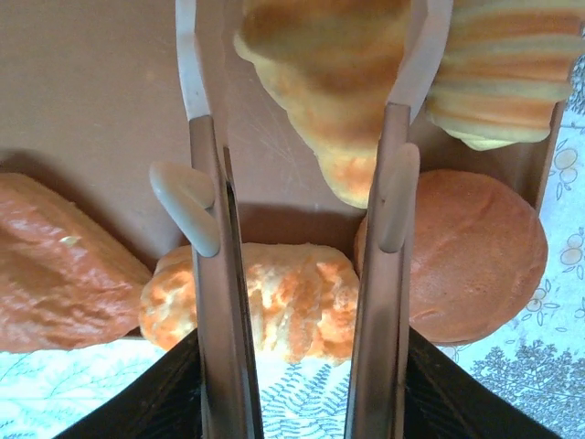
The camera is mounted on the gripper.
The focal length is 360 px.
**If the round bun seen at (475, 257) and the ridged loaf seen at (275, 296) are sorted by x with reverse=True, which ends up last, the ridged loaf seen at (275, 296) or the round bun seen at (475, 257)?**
the ridged loaf

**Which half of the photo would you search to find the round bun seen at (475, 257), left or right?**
right

